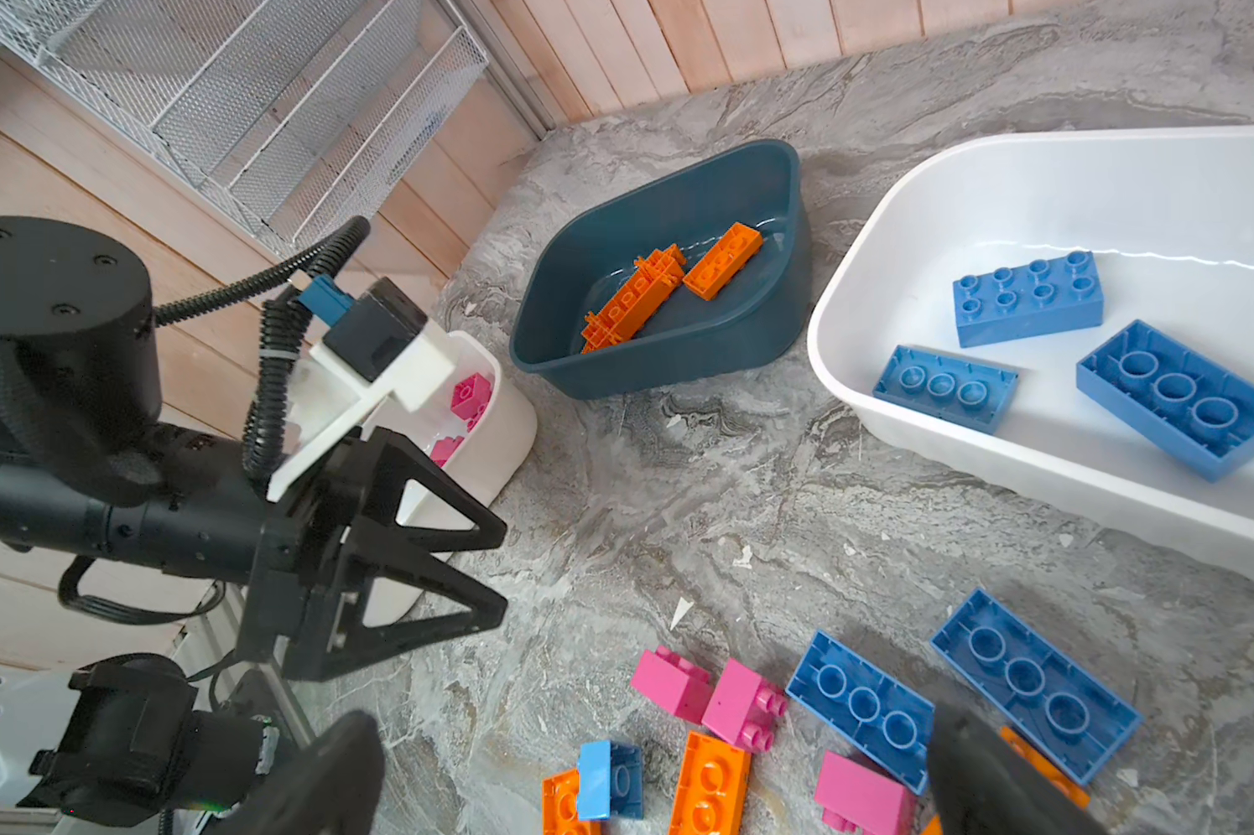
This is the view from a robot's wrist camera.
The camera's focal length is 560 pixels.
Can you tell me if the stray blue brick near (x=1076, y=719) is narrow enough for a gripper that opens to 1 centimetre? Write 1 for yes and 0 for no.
0

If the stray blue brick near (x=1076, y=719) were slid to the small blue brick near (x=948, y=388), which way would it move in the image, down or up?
Up.

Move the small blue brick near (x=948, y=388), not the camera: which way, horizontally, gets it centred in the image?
Left.

